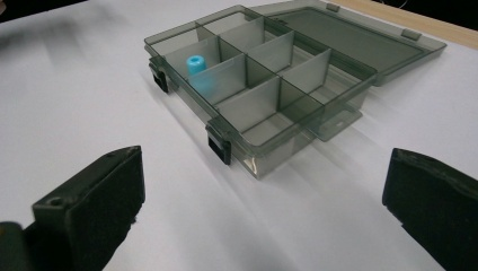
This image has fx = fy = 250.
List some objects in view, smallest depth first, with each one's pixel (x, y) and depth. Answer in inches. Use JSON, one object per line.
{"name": "gray transparent plastic box", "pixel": [265, 82], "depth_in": 7.6}
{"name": "blue plastic cylinder", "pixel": [195, 64], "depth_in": 8.9}

